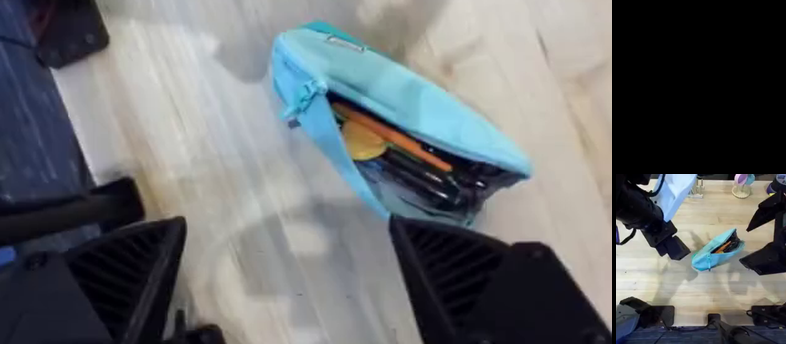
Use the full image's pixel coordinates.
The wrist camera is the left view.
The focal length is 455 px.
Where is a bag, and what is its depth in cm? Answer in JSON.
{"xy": [395, 97], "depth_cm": 35.2}
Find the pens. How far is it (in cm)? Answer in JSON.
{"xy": [400, 140], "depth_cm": 38.1}
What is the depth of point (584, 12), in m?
0.40
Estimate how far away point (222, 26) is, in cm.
44.2
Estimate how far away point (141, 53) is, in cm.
45.4
